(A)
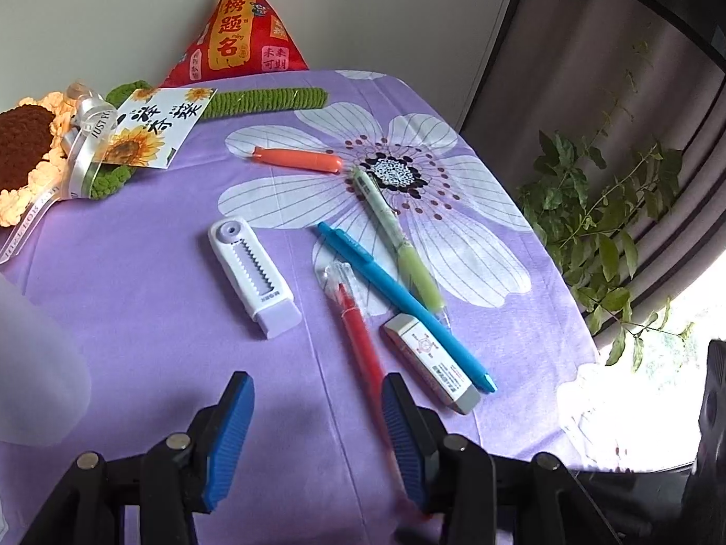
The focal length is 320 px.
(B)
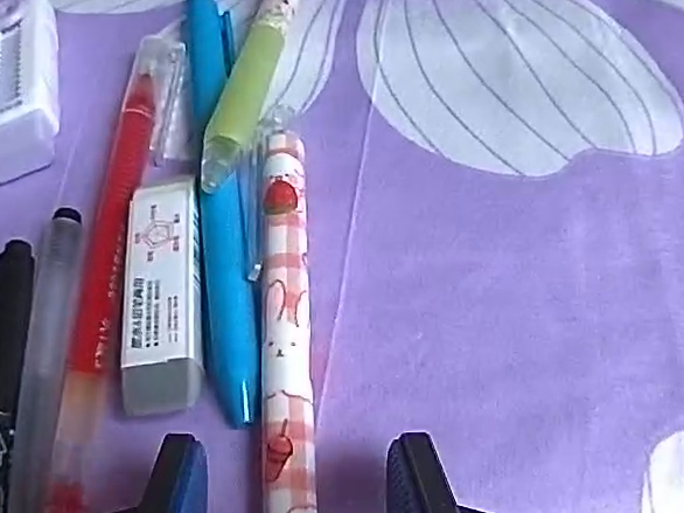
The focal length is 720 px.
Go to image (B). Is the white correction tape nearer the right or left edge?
left
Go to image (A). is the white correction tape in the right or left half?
left
